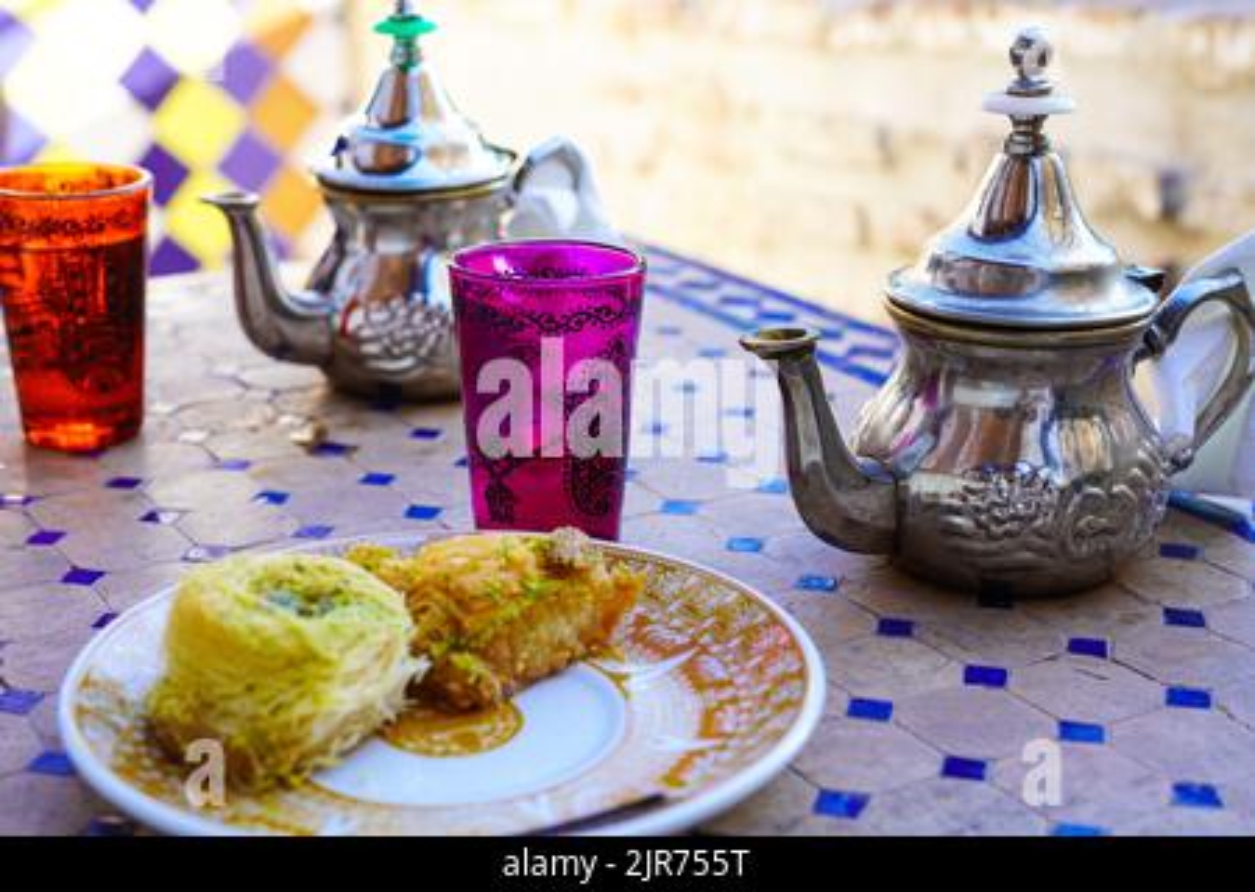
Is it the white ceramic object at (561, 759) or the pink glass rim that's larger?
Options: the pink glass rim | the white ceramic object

the white ceramic object

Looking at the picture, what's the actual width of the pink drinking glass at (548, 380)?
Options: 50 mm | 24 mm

50 mm

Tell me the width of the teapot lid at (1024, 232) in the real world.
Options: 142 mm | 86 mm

86 mm

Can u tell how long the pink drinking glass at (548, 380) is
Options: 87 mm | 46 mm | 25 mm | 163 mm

87 mm

